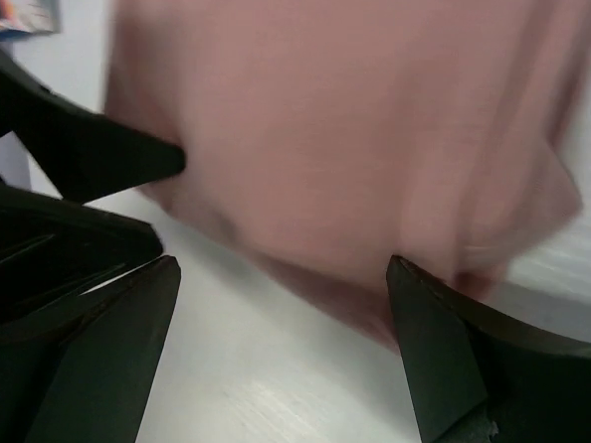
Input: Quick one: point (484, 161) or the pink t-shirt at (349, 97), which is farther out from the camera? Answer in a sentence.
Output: That would be the pink t-shirt at (349, 97).
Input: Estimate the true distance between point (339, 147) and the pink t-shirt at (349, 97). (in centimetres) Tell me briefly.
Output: 1.9 cm
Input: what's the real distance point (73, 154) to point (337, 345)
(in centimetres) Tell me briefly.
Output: About 17.7 cm.
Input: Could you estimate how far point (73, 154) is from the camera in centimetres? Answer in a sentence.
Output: I'd say 21.6 cm.
